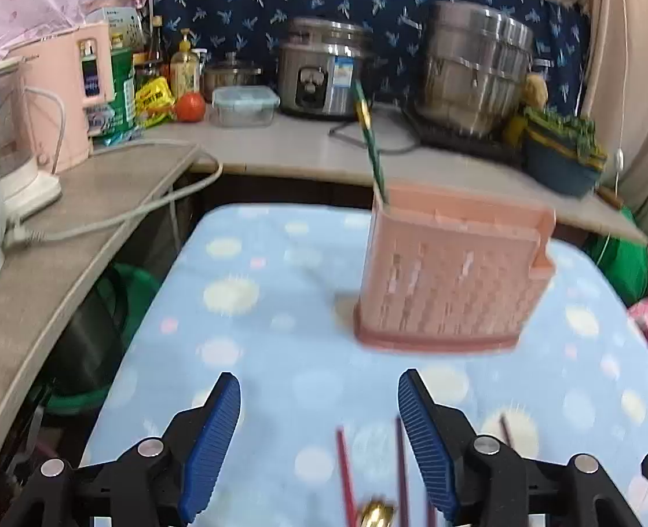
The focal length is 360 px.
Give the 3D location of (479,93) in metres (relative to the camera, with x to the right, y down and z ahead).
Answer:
(0.344, -0.381, 0.675)

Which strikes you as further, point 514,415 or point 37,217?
point 37,217

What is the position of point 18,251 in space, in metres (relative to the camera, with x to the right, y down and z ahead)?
(-0.349, -0.021, 0.296)

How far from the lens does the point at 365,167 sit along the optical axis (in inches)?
24.22

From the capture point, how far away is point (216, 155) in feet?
1.968

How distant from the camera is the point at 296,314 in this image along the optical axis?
14.34 inches

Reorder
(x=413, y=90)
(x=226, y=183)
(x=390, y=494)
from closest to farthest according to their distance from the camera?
1. (x=390, y=494)
2. (x=226, y=183)
3. (x=413, y=90)

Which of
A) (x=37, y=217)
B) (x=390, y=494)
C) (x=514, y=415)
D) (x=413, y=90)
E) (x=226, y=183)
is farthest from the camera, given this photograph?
(x=413, y=90)

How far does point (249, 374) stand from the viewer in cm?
29.8

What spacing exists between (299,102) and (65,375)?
744 mm

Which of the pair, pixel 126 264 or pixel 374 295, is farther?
pixel 126 264

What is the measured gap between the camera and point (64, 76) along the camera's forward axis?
0.398 metres

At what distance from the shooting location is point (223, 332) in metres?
0.334

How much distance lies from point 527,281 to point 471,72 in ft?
1.898

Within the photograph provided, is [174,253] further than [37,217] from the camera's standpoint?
Yes

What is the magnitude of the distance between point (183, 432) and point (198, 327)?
27.4 cm

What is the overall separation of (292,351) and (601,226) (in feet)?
2.426

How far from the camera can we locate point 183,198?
2.240ft

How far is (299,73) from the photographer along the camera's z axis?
0.753m

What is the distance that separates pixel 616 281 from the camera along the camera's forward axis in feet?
2.553

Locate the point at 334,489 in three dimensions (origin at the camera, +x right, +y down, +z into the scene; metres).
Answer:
(0.008, 0.164, 0.222)

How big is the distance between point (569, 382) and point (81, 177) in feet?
2.332

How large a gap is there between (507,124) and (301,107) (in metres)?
0.510
